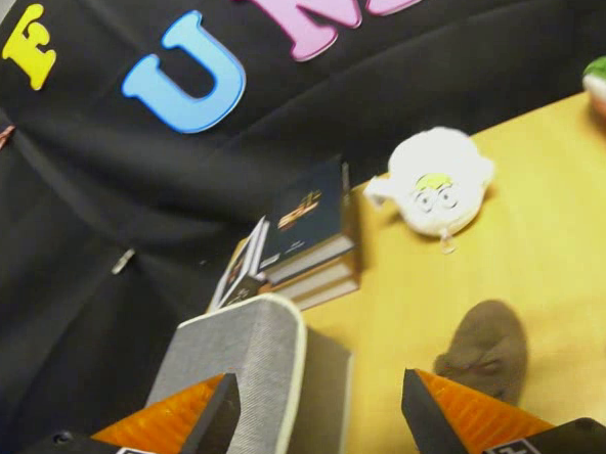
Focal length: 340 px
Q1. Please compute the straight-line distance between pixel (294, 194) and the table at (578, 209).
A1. approximately 0.522 metres

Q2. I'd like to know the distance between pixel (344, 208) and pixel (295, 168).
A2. approximately 0.403 metres

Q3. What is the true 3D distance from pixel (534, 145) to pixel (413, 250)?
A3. approximately 0.316 metres

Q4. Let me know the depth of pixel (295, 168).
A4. approximately 0.885 metres

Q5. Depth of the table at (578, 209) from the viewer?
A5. approximately 0.336 metres

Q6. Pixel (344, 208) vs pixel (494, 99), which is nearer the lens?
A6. pixel (344, 208)

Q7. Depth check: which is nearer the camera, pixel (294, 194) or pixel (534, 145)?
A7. pixel (534, 145)

